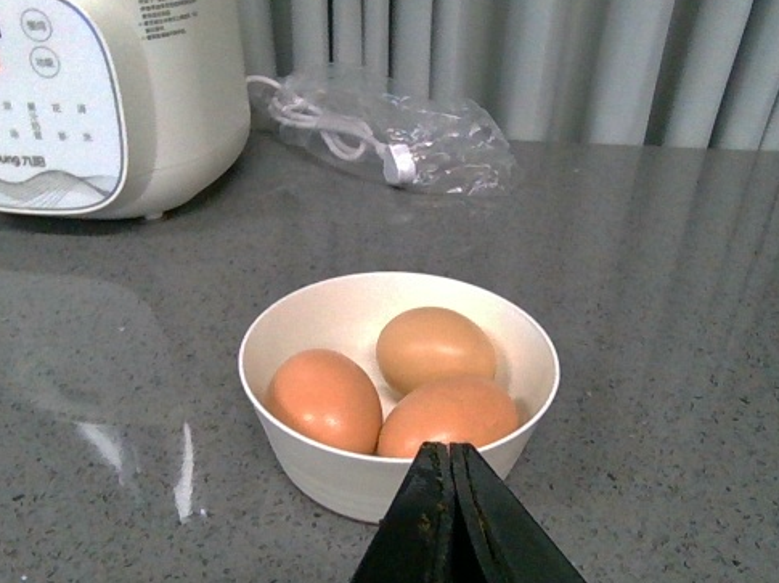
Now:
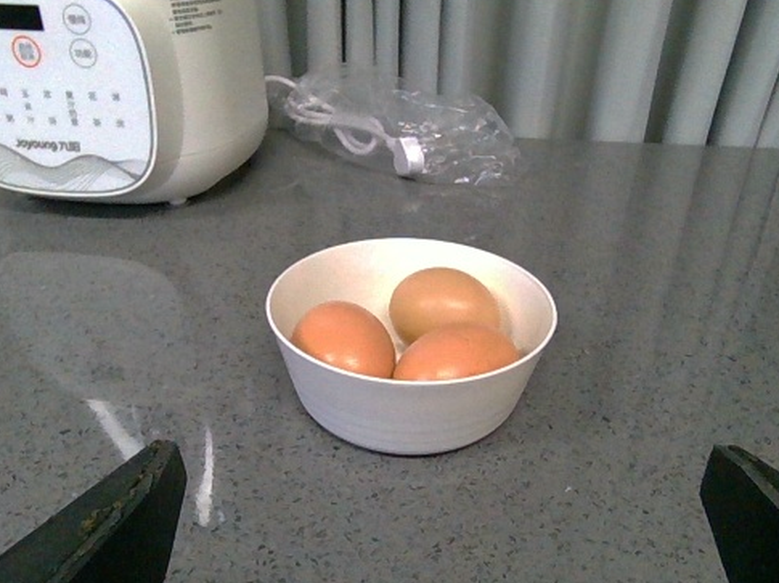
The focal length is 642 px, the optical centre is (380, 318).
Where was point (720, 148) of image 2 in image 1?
[723, 152]
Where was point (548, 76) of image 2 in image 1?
[545, 76]
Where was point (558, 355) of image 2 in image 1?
[558, 398]
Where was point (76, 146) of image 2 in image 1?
[40, 161]
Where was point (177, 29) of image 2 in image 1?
[147, 35]
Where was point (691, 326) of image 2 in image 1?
[699, 361]
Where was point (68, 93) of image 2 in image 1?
[30, 105]
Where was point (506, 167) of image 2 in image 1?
[501, 176]
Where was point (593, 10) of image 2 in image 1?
[592, 7]
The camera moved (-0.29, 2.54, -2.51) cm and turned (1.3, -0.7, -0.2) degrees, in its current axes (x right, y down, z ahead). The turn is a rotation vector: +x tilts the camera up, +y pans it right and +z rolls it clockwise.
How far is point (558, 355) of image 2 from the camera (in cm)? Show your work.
Match in image 1: (558, 398)
Lens distortion: small
With the camera's turn undone = (558, 398) rotated by (-1.3, 0.7, 0.2) degrees = (567, 414)
Shift in y = 414 − 355 = 59 px
Pixels from centre = 414 − 318 = 96 px
Depth = (focal length × move down − pixels from centre × move ahead) / shift = (642 × 2.54 − 96 × (-2.51)) / 59 = (1630.68 − (-240.96)) / 59 = 1871.64 / 59 = 31.7 cm
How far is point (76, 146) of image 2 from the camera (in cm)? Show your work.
Match in image 1: (40, 161)
Lens distortion: small
With the camera's turn undone = (40, 161) rotated by (-1.3, 0.7, 0.2) degrees = (52, 176)
Shift in y = 176 − 146 = 30 px
Pixels from centre = 176 − 318 = -142 px
Depth = (focal length × move down − pixels from centre × move ahead) / shift = (642 × 2.54 − (-142) × (-2.51)) / 30 = (1630.68 − 356.42) / 30 = 1274.26 / 30 = 42.5 cm
